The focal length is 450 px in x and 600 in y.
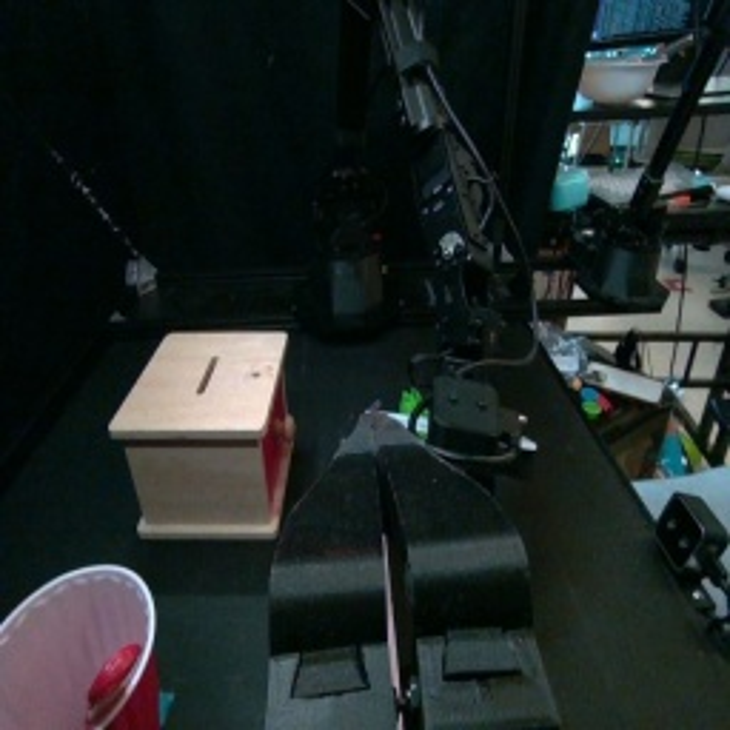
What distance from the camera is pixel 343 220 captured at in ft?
2.515

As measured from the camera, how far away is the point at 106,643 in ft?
1.118
